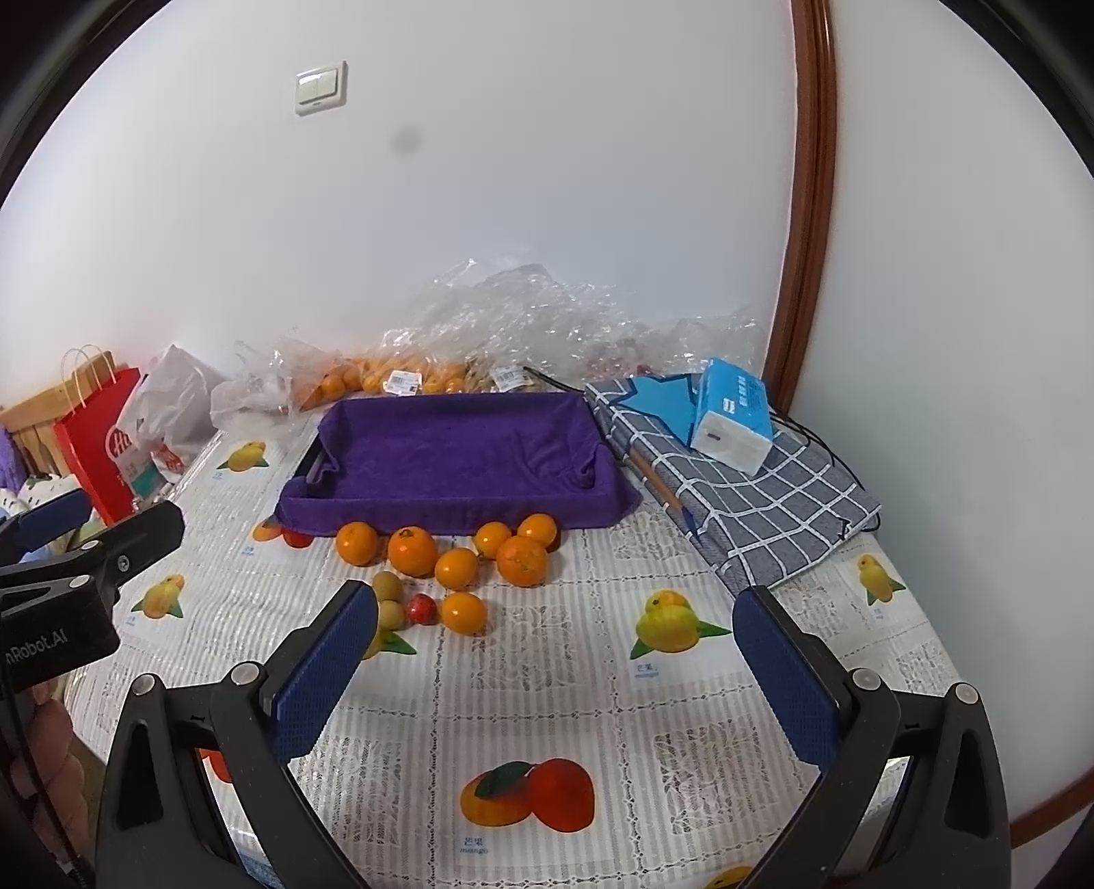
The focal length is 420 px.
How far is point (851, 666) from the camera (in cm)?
25.7
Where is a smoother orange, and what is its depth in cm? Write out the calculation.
Position in the image: (411, 548)
Edge pixels: (412, 526), (412, 576)
Apparent size = 576 - 526 = 50 px
Actual size ≈ 4.1 cm
Depth = focal length * actual size / apparent size = 420 * 4.1 / 50 = 34.4 cm
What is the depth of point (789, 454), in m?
0.464
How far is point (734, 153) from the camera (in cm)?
49.6
